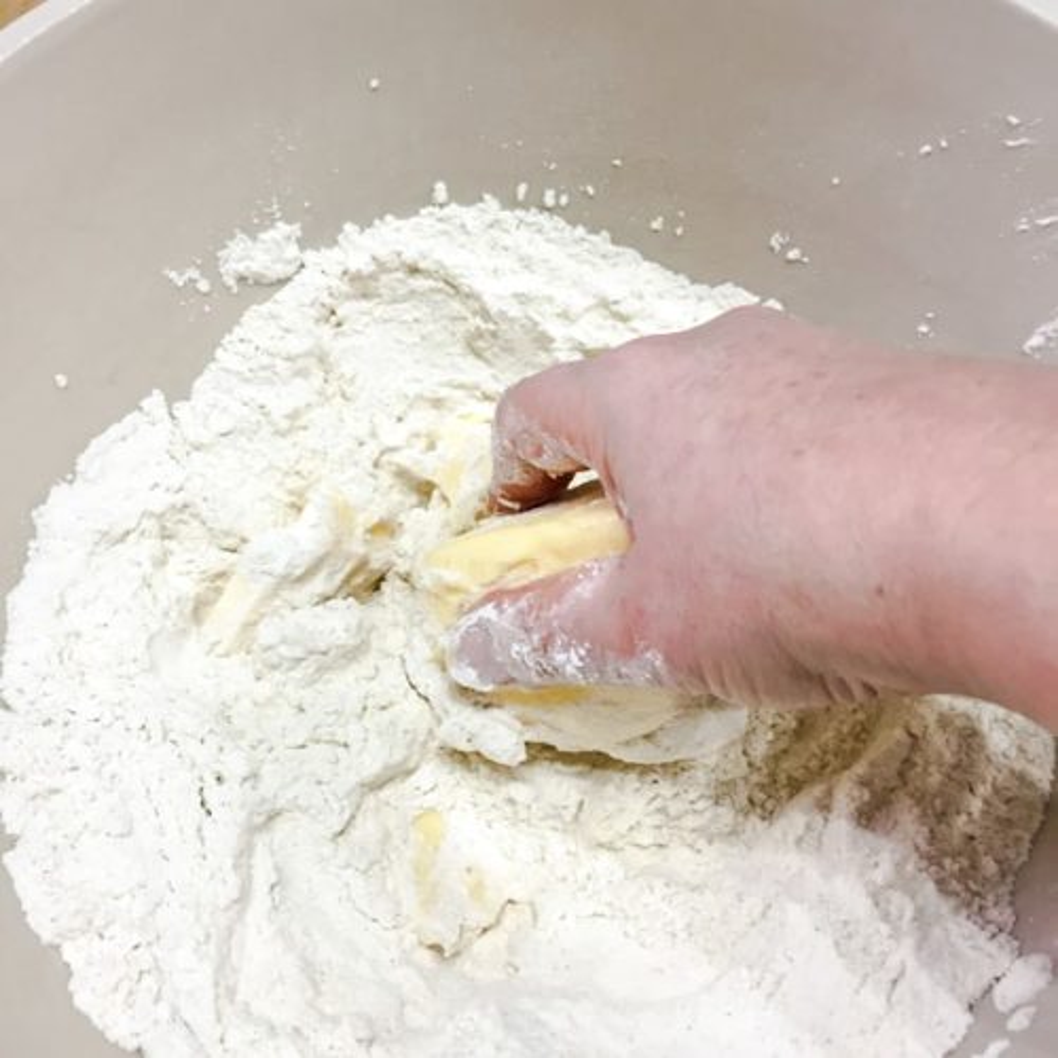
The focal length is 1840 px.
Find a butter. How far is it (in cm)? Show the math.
Pixel: (523, 549)
Edge pixels: (426, 587), (618, 515)
Size in the image = √((618 - 426)² + (587 - 515)²) = 205 px
Actual size ≈ 5.5 cm
Distance = focal length × actual size / size in the image = 1840 × 5.5 / 205 = 49.4 cm
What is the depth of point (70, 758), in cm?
48.2
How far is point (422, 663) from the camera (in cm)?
53.9
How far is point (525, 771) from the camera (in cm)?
54.2
